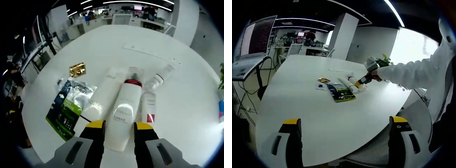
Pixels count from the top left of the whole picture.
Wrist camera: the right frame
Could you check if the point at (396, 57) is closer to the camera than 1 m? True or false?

false

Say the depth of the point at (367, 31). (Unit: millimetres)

About 2968 mm from the camera.

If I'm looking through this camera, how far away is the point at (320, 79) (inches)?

Maybe 17.2 in.

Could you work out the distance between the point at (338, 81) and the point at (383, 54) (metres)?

About 1.045 m.

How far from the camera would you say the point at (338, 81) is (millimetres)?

About 494 mm.

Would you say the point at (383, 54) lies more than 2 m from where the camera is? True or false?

false

